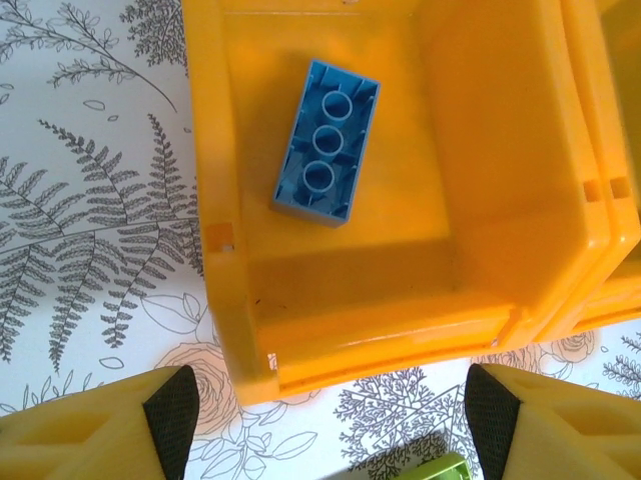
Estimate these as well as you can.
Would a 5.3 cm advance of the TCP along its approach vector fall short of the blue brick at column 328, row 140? Yes.
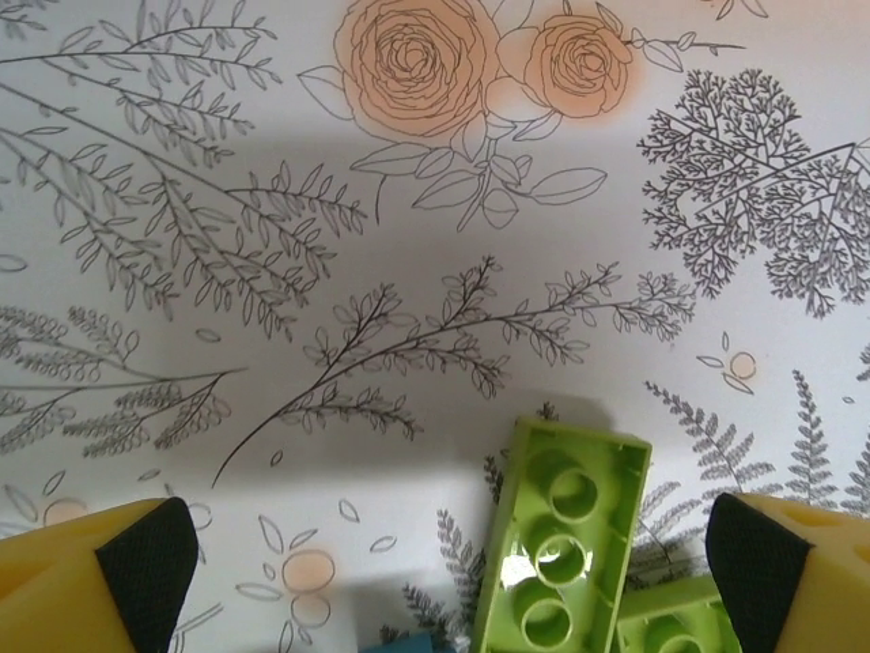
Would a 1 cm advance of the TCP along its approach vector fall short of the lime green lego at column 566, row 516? Yes.
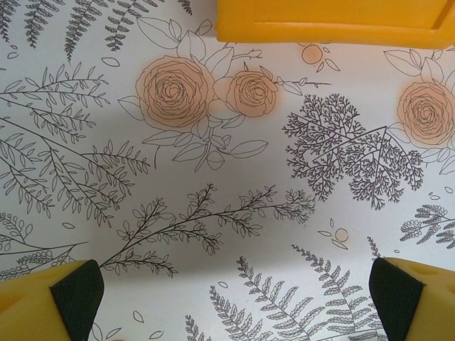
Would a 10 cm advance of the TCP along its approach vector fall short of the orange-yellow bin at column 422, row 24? No.
